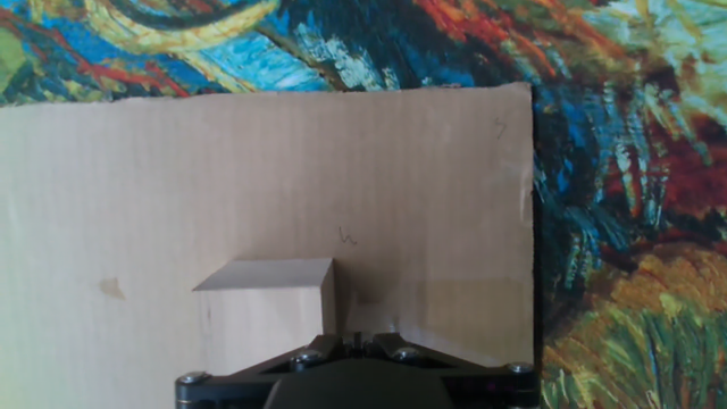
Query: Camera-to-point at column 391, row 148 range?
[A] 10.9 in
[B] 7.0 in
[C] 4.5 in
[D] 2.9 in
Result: A
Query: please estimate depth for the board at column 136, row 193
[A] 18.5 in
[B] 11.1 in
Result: B
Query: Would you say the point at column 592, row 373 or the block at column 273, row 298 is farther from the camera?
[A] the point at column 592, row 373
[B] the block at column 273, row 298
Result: A
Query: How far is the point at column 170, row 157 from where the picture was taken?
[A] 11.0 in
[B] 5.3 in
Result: A
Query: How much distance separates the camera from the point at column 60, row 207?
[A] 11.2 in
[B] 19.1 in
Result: A
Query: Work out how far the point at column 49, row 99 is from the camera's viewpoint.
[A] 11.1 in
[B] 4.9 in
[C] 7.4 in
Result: A
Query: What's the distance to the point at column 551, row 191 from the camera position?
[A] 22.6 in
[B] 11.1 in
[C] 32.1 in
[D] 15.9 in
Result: B
